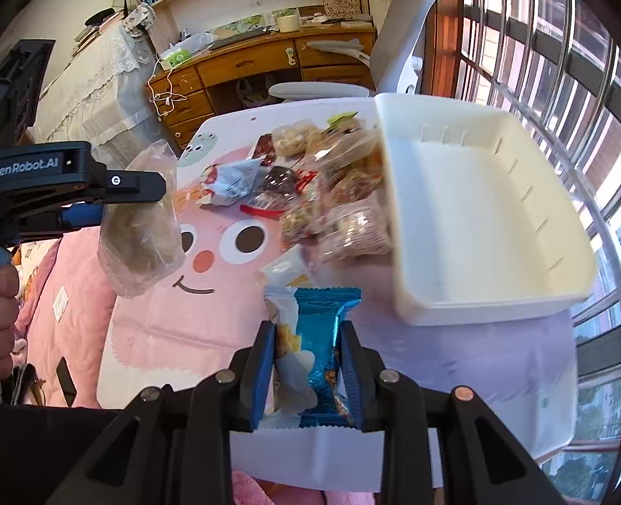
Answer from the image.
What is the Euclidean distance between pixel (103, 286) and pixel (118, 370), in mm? 377
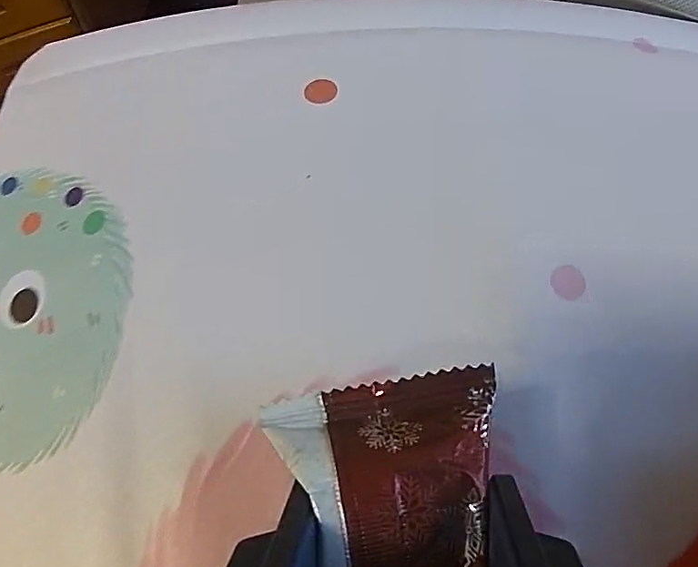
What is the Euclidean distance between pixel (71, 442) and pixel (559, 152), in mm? 197
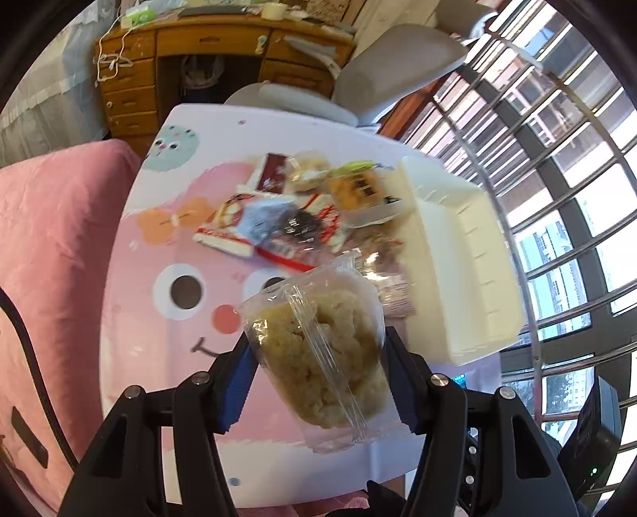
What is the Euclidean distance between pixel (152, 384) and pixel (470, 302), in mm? 522
